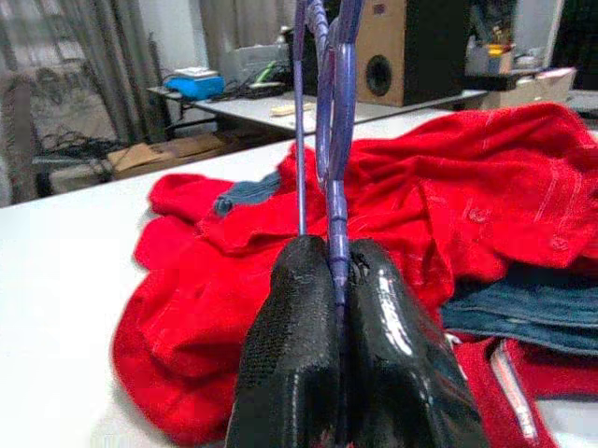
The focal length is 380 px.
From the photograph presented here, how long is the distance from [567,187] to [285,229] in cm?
20.1

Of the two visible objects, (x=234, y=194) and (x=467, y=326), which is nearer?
(x=467, y=326)

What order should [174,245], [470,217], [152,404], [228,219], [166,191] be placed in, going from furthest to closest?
[166,191]
[174,245]
[228,219]
[470,217]
[152,404]

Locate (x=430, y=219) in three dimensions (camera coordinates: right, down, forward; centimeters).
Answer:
(8.1, -0.3, 23.7)

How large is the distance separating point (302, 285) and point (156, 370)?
171mm

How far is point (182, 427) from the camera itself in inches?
7.90

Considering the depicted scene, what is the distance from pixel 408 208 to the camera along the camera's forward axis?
0.837ft

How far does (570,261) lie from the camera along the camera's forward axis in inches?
9.37

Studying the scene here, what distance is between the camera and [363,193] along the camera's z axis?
0.288 m

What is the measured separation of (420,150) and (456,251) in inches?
3.54

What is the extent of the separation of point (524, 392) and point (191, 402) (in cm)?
17.8

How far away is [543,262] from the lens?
0.243 metres

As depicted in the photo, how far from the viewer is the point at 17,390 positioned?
0.887 feet

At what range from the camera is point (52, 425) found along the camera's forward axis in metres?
0.243

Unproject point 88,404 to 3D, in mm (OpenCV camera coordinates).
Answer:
(-144, 122, 255)

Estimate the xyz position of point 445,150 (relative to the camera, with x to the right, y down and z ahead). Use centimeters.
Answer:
(10.6, -5.5, 27.8)

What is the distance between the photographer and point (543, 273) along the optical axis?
0.872ft

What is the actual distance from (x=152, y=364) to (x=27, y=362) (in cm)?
16.2

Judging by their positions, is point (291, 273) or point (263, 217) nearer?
point (291, 273)

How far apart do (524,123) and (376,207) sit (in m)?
0.136

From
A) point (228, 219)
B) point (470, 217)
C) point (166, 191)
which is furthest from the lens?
point (166, 191)

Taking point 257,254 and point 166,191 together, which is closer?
point 257,254

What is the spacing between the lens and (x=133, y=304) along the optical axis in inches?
8.63
